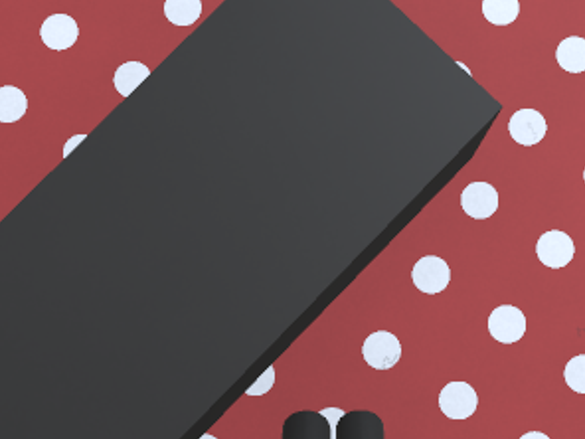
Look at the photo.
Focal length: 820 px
**Question:** Ranking the surface at <267, 78> and the surface at <540, 76> by distance from the camera, which comes out farther?
**Answer:** surface at <540, 76>

**Question:** Please determine how far apart the surface at <137, 313> and the block seen at <161, 267> are. Report lengths in mm. Digits only.
**Answer:** 8

**Question:** how far the surface at <267, 78> from the surface at <145, 234>
Report lengths in mm. Digits only.
**Answer:** 32

